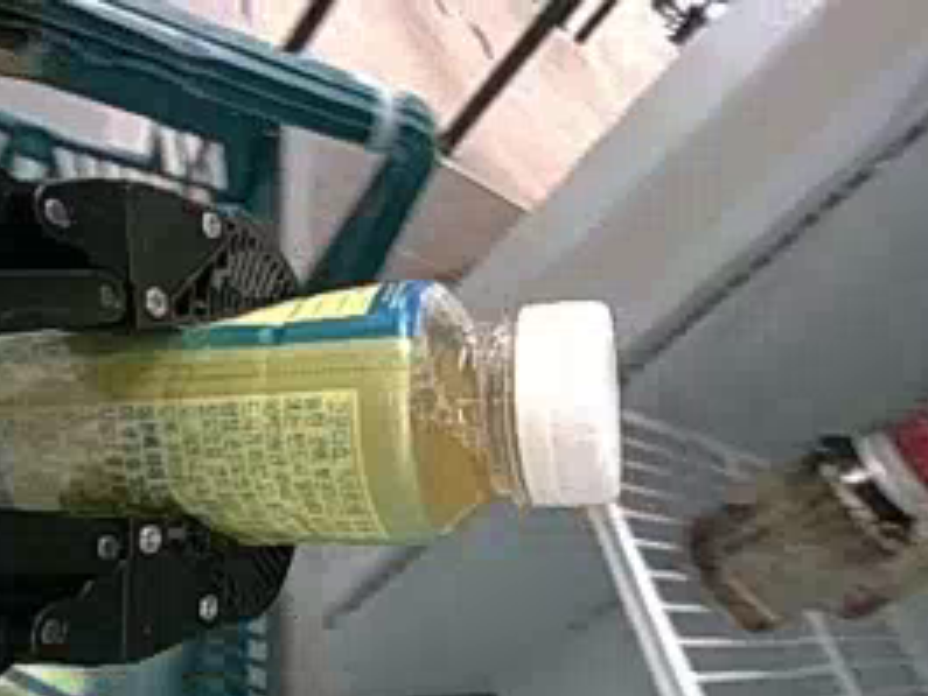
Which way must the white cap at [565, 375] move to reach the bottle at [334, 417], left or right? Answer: left
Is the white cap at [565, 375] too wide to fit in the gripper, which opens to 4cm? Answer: no
